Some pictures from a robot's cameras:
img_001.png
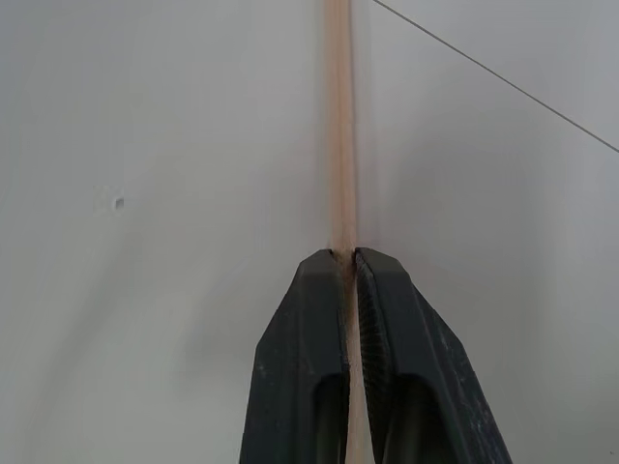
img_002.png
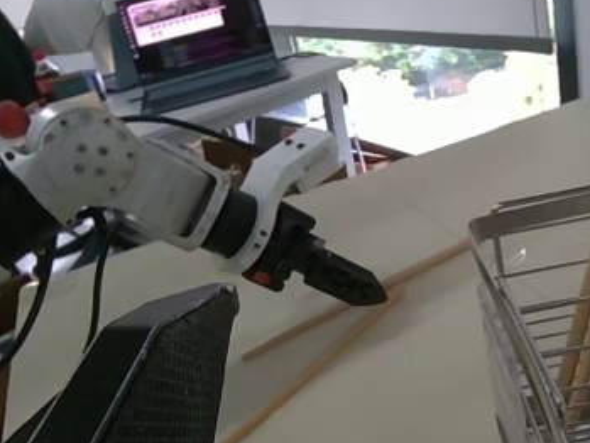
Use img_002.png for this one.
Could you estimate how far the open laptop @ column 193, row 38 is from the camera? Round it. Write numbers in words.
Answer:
One hundred fifty-nine centimetres
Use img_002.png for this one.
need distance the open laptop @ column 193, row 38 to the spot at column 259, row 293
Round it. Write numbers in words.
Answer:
One hundred fourteen centimetres
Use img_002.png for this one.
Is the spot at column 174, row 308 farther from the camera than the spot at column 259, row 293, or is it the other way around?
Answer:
The spot at column 259, row 293
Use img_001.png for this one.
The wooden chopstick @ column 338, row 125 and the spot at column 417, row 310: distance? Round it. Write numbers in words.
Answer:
Six centimetres
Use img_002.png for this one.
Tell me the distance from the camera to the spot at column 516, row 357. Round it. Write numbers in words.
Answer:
Twenty-five centimetres
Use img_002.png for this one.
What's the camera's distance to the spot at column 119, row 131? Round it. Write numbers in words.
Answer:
Forty centimetres
